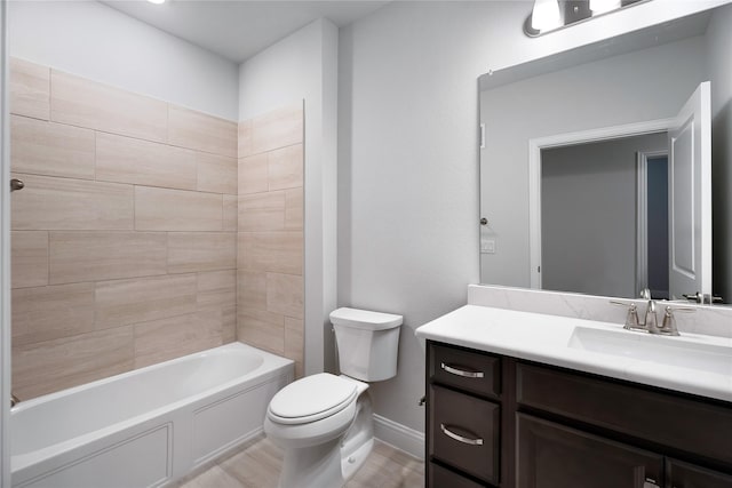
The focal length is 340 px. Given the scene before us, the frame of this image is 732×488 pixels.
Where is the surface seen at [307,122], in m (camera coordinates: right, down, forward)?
(-0.40, -0.81, 2.30)

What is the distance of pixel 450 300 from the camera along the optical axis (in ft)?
6.10

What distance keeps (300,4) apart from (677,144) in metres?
2.05

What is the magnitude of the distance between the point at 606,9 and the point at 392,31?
1089mm

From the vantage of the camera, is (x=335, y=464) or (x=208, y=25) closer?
(x=335, y=464)

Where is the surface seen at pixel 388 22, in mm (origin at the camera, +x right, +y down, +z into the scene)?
(134, -1334, 2064)

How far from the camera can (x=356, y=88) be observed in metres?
2.23

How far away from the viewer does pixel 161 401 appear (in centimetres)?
226

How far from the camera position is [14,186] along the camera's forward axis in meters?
1.72

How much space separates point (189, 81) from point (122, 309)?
5.39 feet

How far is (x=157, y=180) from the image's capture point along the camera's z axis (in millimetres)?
2318

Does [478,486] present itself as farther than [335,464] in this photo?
No

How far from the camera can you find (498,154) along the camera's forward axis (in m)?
1.71

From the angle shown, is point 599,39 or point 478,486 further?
point 599,39

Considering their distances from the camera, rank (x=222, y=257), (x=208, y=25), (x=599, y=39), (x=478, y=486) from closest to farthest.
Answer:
(x=478, y=486) < (x=599, y=39) < (x=208, y=25) < (x=222, y=257)

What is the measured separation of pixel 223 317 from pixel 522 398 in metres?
2.30

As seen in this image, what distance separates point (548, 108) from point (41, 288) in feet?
9.01

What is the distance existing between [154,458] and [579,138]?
8.23 ft

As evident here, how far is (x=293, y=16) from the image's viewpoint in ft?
7.18

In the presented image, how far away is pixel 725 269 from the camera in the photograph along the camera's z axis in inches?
47.4

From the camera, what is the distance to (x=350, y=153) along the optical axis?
2.26m

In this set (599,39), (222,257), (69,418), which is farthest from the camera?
(222,257)

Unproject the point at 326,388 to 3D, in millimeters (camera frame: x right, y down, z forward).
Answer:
(-196, 715, 1702)
